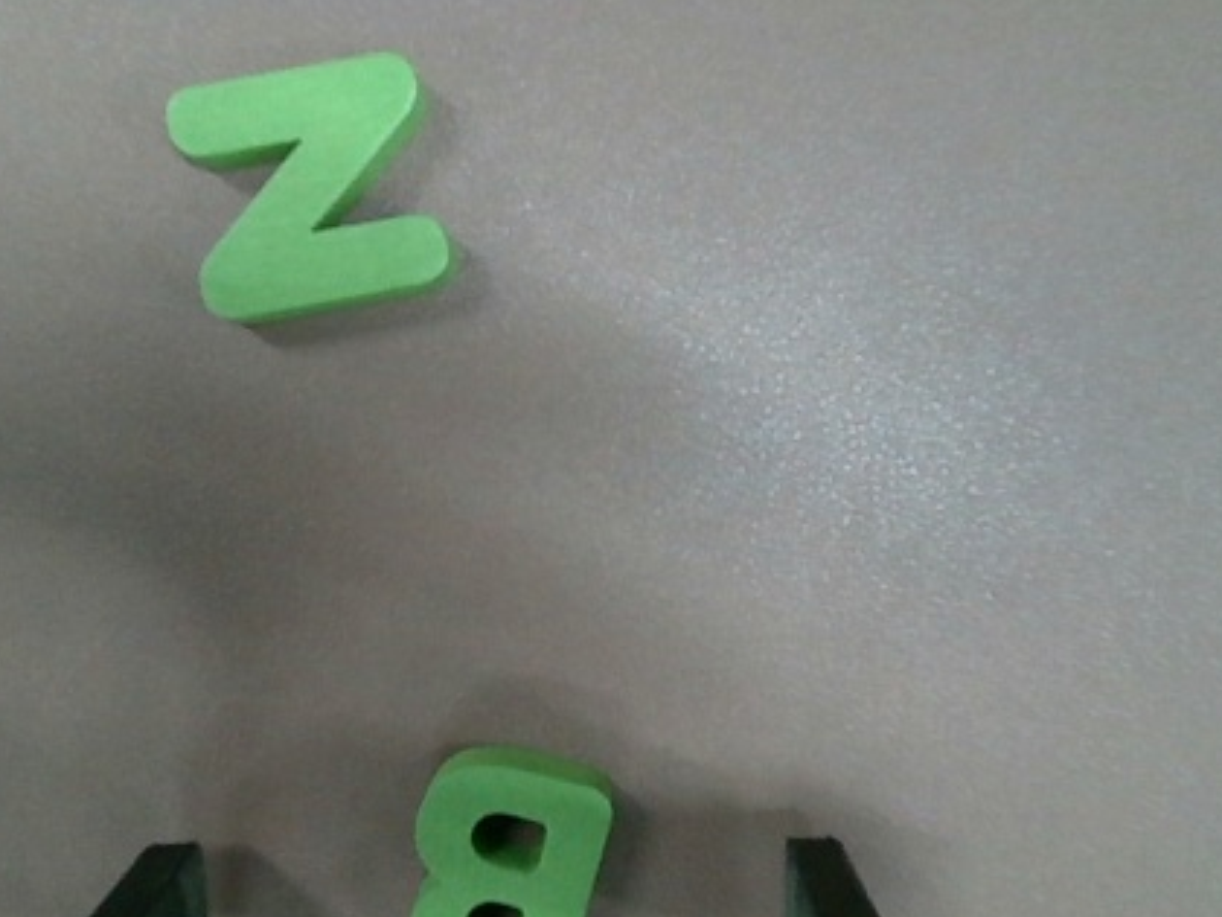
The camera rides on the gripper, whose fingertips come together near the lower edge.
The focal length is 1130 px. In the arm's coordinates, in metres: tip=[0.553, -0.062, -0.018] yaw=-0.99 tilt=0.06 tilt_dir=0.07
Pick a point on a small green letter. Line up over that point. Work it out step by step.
Small green letter: pixel (516, 822)
Spot straight below the gripper: (496, 874)
Gap right in the image ≈ 0.003 m
Gap up in the image ≈ 0.012 m
Image right, in the arm's axes = (cos(yaw), sin(yaw)) = (cos(-0.99), sin(-0.99)) = (0.549, -0.836)
Image up, in the arm's axes = (-sin(yaw), cos(yaw)) = (0.836, 0.549)
Move = gap right · image right + gap up · image up = 0.003 · (0.549, -0.836) + 0.012 · (0.836, 0.549) = (0.012, 0.004) m
Target = tip + move = (0.553, -0.062) + (0.012, 0.004) = (0.565, -0.058) m
Distance to move = √(0.012² + 0.004²) = 0.013 m
Already lined up (within 0.02 m)? 0.013 < 0.02, so yes
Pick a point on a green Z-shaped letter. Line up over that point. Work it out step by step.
Green Z-shaped letter: pixel (336, 123)
Spot straight below the gripper: (496, 874)
Gap right in the image ≈ -0.017 m
Gap up in the image ≈ 0.103 m
Image right, in the arm's axes = (cos(yaw), sin(yaw)) = (cos(-0.99), sin(-0.99)) = (0.549, -0.836)
Image up, in the arm's axes = (-sin(yaw), cos(yaw)) = (0.836, 0.549)
Move = gap right · image right + gap up · image up = -0.017 · (0.549, -0.836) + 0.103 · (0.836, 0.549) = (0.077, 0.071) m
Target = tip + move = (0.553, -0.062) + (0.077, 0.071) = (0.630, 0.009) m
Distance to move = √(0.077² + 0.071²) = 0.105 m
Already lined up (within 0.02 m)? 0.105 ≥ 0.02, so no
